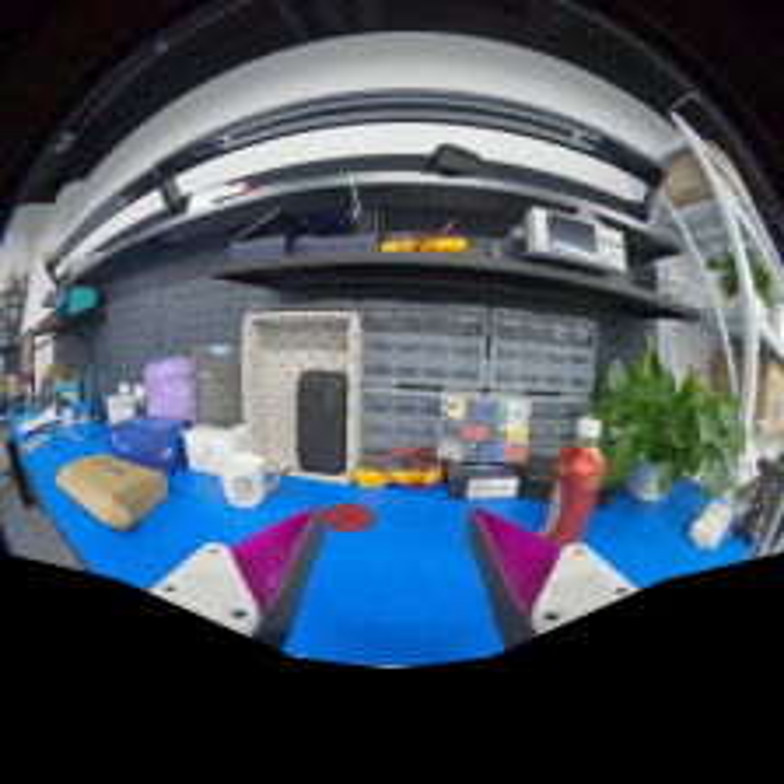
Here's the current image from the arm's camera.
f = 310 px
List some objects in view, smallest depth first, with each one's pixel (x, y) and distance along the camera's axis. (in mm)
1. red bottle: [579, 474], 294 mm
2. white mug: [243, 481], 460 mm
3. blue box: [148, 439], 486 mm
4. red round coaster: [344, 516], 498 mm
5. blue box: [274, 246], 569 mm
6. blue box: [337, 243], 602 mm
7. black power bank: [320, 393], 603 mm
8. purple bag: [169, 379], 649 mm
9. beige pegboard bin: [278, 348], 674 mm

